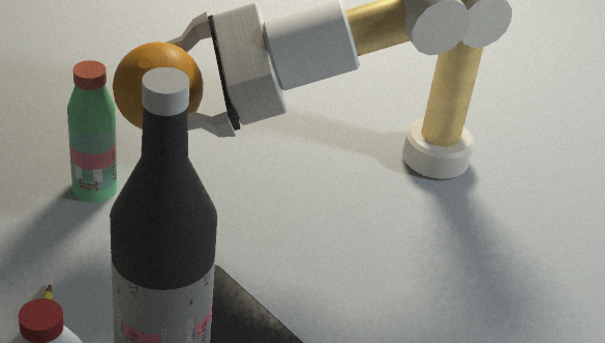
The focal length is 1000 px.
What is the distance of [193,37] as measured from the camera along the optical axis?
3.084 ft

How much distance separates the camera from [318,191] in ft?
3.40

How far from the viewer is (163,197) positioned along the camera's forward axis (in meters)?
0.67

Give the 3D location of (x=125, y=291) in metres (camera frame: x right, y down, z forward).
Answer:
(-0.127, 0.086, 0.710)

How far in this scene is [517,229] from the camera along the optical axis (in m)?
1.02

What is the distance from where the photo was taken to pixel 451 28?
2.897ft

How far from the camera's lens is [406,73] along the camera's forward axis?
1227 mm

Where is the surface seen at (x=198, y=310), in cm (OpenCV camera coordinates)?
(-7.7, 10.2, 72.9)

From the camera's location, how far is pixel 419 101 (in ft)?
3.88

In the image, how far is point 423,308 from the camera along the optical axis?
3.016 feet

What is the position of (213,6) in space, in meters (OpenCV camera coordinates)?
(-0.116, -0.215, 1.306)

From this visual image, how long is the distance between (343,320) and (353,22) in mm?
265

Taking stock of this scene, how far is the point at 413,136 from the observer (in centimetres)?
106.7
